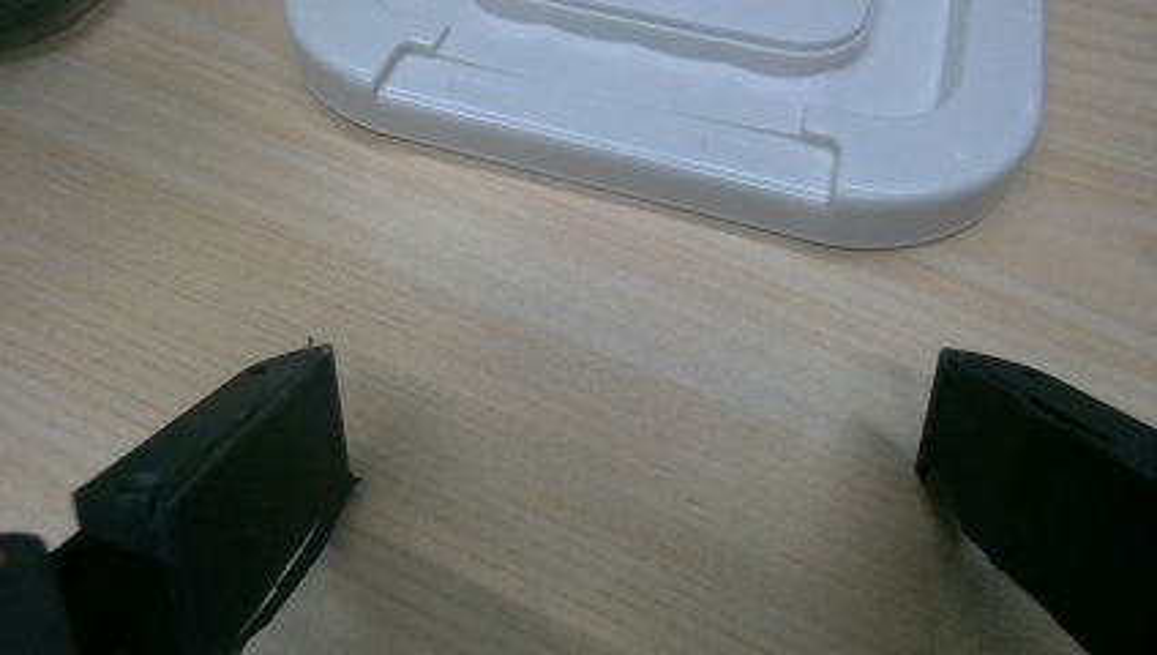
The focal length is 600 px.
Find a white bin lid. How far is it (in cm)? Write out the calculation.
Location: (683, 94)
Endpoints: (358, 124), (1038, 124)
Apparent size = 1038 − 358 = 680 px
Physical size ≈ 13.8 cm
Depth = focal length × physical size ÷ apparent size = 600 × 13.8 ÷ 680 = 12.2 cm
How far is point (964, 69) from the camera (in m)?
0.122
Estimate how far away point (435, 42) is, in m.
0.126
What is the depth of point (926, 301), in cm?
11.1
